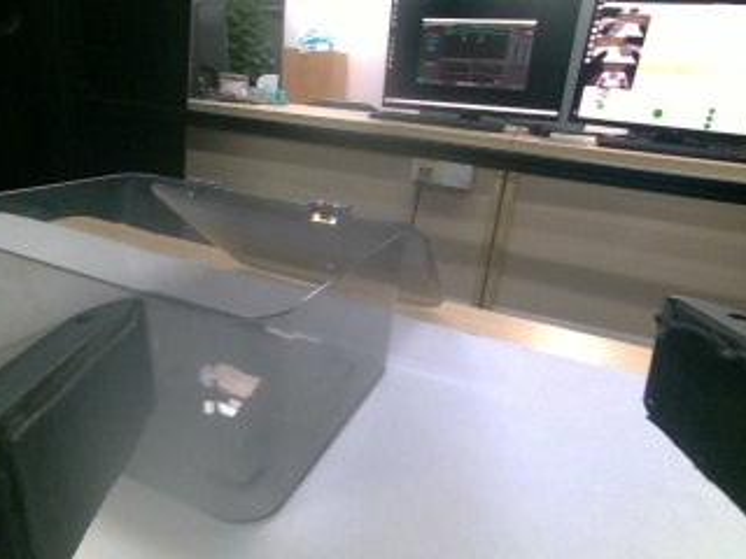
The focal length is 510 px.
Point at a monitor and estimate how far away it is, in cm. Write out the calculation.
Position in the image: (479, 54)
Edge pixels: (385, 60), (569, 60)
Apparent size = 569 - 385 = 184 px
Actual size ≈ 59.9 cm
Distance = focal length * actual size / apparent size = 510 * 59.9 / 184 = 166.0 cm
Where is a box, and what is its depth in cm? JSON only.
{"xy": [266, 278], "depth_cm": 38.3}
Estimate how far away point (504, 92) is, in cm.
165.2
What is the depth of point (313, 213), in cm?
35.0
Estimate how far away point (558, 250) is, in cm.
143.9
